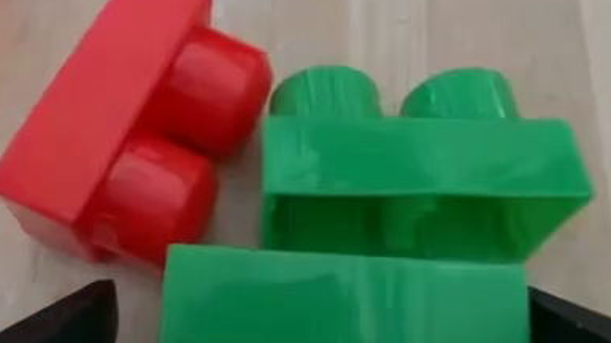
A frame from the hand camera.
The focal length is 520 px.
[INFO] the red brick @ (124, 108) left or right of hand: left
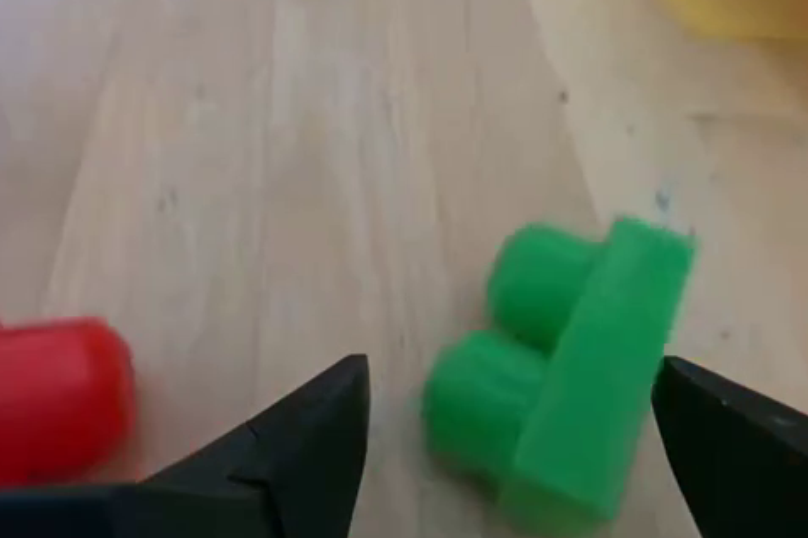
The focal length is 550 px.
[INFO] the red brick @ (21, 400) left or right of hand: left
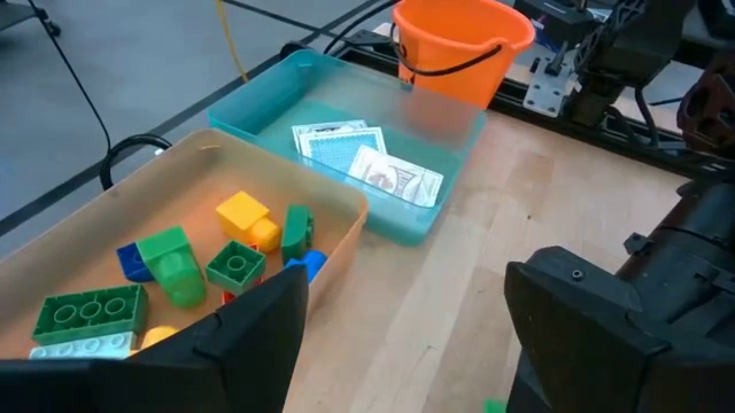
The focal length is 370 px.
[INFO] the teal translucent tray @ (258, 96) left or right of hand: left
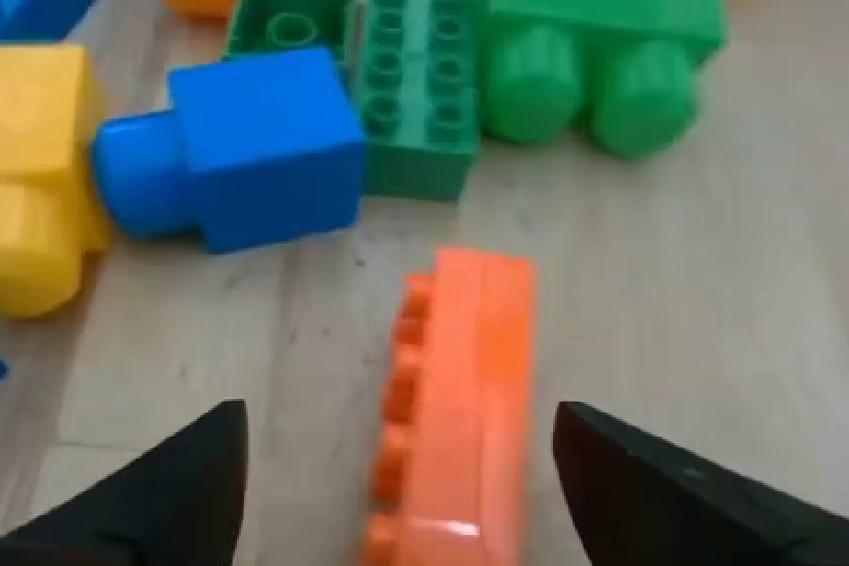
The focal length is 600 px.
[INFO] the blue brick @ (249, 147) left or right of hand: left
